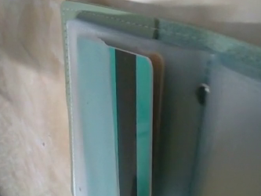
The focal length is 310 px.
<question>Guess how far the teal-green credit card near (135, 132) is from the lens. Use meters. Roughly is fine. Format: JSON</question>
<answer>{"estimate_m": 0.09}</answer>
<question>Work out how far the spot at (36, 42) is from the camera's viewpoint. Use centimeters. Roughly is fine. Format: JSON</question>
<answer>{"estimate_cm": 19}</answer>
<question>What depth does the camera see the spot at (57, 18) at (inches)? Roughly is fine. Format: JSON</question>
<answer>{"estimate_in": 6}</answer>
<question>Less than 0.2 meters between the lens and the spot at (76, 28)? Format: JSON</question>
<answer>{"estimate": true}</answer>
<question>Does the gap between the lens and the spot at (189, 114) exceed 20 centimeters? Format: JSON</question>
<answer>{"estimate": false}</answer>
